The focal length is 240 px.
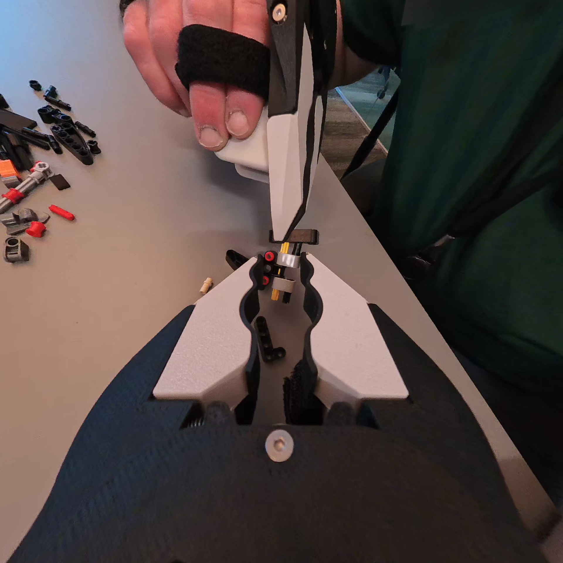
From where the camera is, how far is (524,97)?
0.593 feet

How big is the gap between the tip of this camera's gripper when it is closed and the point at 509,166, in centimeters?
21.1

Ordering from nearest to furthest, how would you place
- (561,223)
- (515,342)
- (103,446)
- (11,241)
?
(103,446)
(11,241)
(561,223)
(515,342)

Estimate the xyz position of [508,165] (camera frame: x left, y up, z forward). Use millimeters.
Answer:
(-190, 97, 197)

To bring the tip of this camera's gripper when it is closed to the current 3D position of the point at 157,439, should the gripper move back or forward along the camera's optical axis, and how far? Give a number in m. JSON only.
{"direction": "back", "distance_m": 0.098}

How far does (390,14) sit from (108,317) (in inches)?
14.74

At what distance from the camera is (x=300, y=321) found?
18.2cm

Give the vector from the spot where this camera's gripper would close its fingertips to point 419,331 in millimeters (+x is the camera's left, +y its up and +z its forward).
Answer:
(-123, -60, 59)

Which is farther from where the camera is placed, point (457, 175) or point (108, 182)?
point (457, 175)

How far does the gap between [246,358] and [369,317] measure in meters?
0.05

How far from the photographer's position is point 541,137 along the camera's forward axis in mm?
181

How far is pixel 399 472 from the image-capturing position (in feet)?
0.15

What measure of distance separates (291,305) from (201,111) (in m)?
0.14

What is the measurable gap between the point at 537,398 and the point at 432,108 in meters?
0.34

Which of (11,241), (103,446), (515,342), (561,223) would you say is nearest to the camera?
(103,446)

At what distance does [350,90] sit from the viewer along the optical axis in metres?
2.11

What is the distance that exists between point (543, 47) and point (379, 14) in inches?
6.16

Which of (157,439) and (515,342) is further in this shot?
(515,342)

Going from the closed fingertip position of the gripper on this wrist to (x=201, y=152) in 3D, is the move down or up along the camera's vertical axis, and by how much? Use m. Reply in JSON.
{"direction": "up", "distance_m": 0.111}

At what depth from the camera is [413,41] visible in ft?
0.73

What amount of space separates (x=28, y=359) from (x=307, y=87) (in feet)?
0.68

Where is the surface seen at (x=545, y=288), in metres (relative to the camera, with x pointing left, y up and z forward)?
(-0.220, -0.006, 0.197)

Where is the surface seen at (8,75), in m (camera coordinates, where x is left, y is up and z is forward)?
(0.237, 0.179, 0.205)

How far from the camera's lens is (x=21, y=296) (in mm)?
138

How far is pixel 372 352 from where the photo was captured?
0.243 feet

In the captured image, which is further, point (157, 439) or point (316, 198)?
point (316, 198)

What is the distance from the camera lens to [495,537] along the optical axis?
0.126 ft
